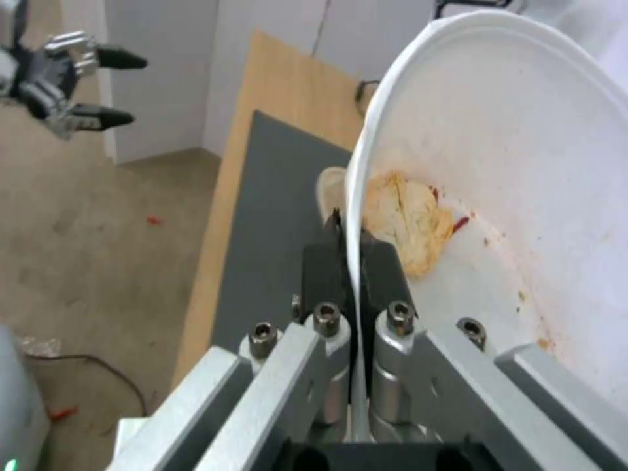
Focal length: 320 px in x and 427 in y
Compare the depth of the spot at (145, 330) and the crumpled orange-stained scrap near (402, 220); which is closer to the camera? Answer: crumpled orange-stained scrap near (402, 220)
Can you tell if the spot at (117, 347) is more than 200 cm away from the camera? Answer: no
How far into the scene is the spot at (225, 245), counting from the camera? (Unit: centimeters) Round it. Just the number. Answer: 52
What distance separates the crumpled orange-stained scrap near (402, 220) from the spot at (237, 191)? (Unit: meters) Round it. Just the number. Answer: 0.44
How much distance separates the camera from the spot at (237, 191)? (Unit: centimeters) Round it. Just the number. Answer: 59
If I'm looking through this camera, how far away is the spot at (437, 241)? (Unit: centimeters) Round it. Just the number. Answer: 20
